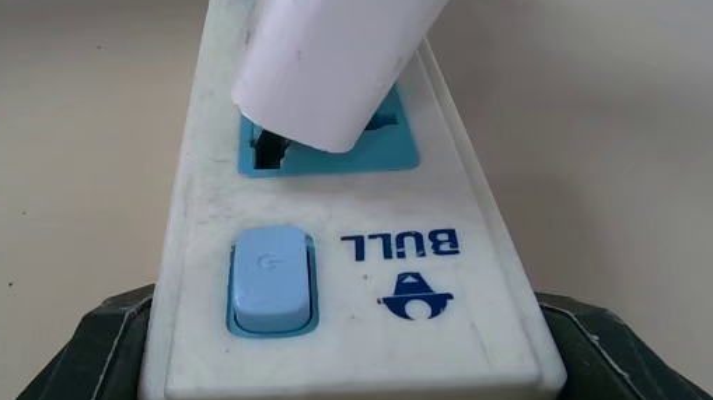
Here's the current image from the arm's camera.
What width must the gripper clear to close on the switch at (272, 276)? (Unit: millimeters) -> 11 millimeters.
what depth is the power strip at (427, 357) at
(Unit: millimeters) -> 70 millimeters.
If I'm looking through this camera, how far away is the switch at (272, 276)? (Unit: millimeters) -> 76 millimeters.
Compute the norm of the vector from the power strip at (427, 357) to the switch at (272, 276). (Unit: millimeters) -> 23 millimeters.
